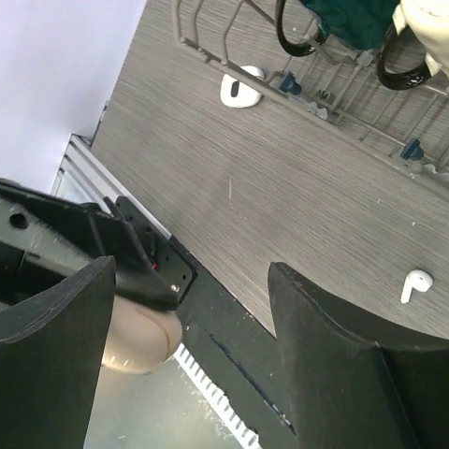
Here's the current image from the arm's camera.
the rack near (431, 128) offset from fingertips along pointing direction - 17 centimeters
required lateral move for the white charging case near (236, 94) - right
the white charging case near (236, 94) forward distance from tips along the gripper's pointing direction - 29 centimeters
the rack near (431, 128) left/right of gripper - right
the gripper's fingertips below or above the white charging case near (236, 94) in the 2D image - below
